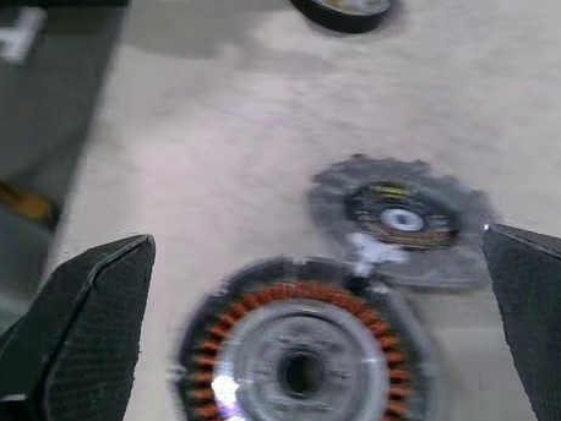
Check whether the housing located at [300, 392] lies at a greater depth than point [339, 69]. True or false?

false

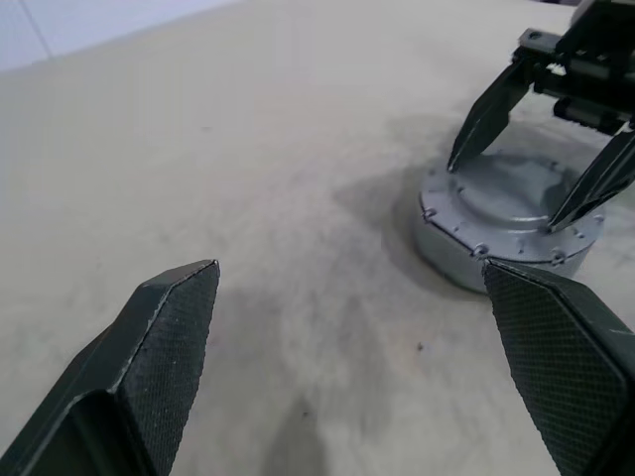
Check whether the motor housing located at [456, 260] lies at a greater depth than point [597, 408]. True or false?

true

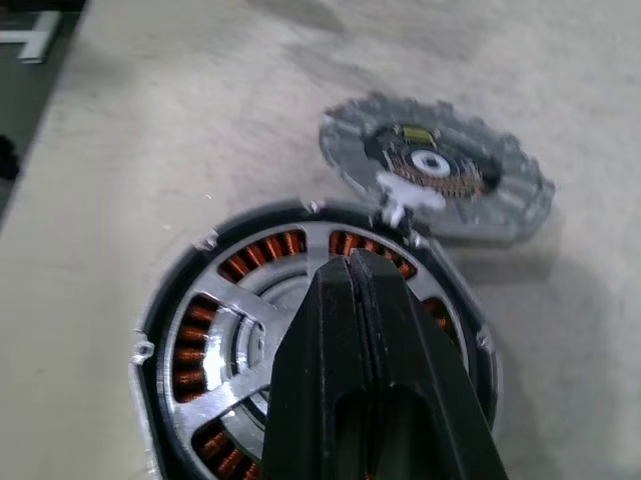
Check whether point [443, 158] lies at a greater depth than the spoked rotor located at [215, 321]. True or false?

true

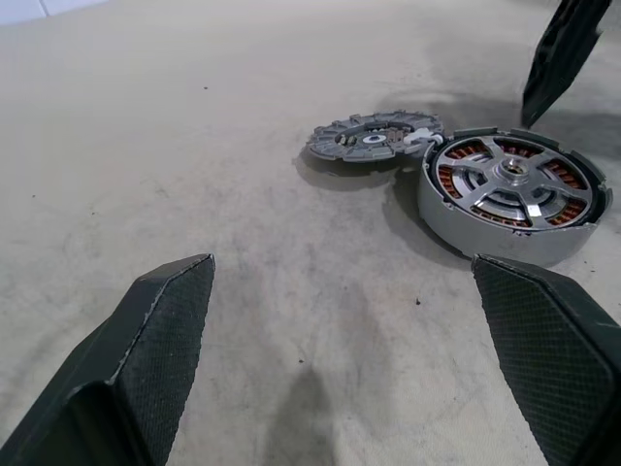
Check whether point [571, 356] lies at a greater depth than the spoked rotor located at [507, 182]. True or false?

false

